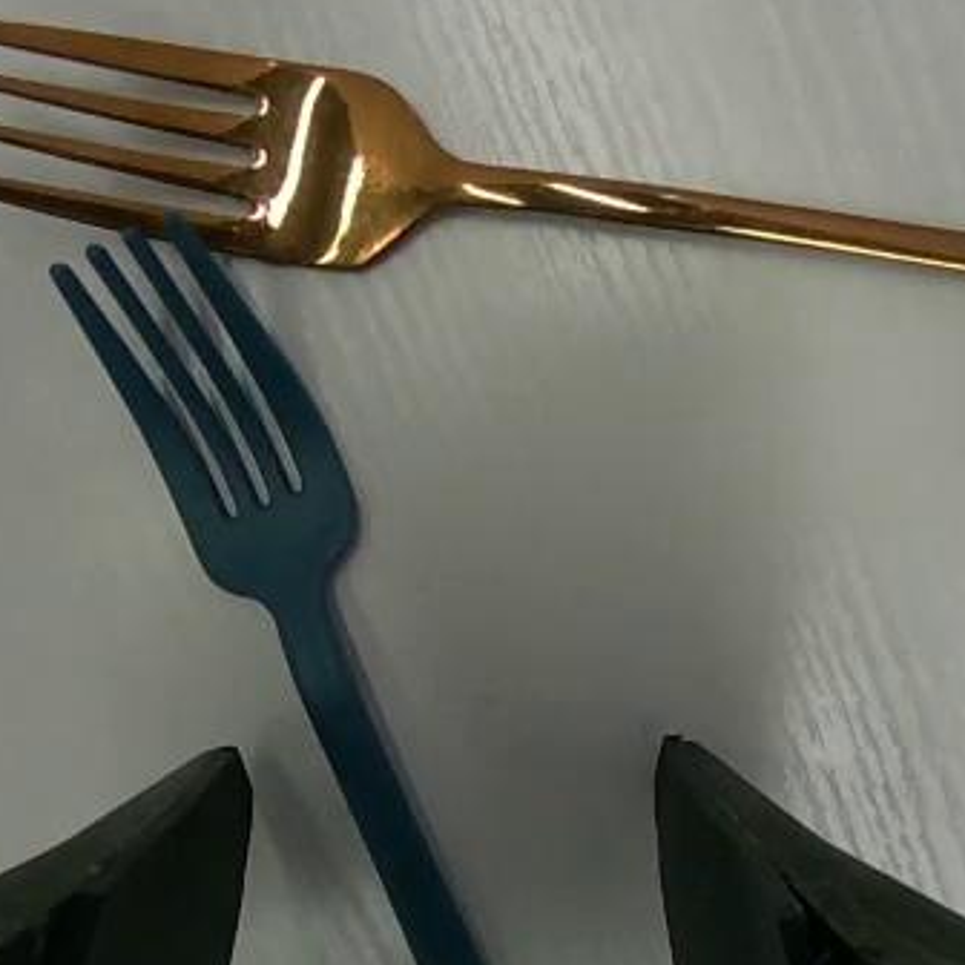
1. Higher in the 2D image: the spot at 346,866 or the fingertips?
The fingertips.
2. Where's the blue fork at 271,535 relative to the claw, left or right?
Left.
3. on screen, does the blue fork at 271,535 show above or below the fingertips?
Above.
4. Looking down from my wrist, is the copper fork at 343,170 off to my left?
Yes.
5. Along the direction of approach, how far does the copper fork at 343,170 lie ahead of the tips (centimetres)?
5.3 centimetres.
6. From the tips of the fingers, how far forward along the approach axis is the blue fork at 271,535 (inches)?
1.0 inches.
